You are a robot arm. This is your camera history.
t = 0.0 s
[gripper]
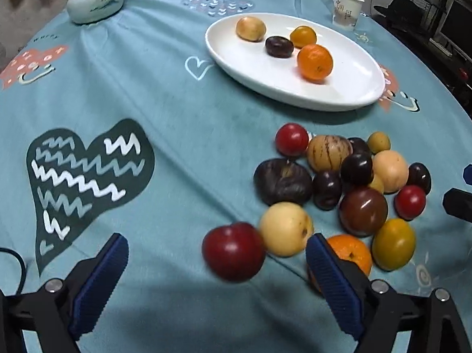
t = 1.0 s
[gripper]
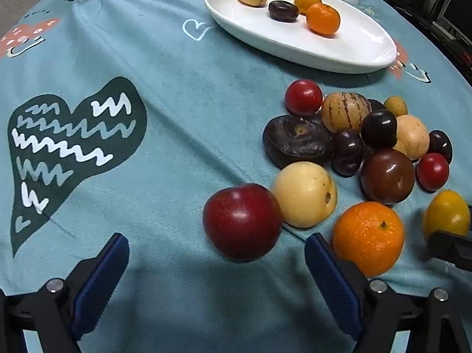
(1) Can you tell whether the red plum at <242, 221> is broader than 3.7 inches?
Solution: no
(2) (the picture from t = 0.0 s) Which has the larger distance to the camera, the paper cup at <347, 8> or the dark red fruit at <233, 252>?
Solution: paper cup
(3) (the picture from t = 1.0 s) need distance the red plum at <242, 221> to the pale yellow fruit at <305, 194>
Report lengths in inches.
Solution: 1.4
